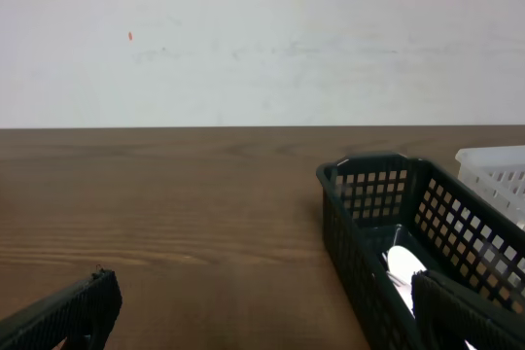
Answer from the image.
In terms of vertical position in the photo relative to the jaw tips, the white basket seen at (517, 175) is further up.
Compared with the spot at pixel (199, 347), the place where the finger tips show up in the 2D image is higher.
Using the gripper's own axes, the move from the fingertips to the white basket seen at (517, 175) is 29 cm right, 8 cm down and 25 cm forward.
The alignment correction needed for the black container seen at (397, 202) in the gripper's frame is 15 cm right and 11 cm down.
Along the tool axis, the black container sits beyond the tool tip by 23 cm.
